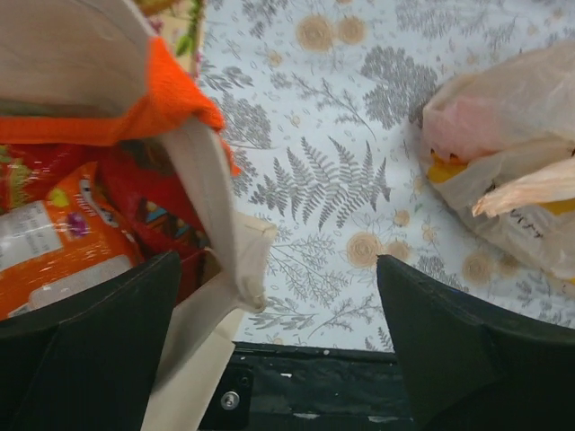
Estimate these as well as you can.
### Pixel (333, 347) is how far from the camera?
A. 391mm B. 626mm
A.

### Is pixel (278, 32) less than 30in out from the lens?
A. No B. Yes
B.

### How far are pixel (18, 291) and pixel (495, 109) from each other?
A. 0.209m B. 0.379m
B.

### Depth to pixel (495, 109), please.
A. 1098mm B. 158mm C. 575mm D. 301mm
D.

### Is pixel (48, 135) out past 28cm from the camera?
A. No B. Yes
A.

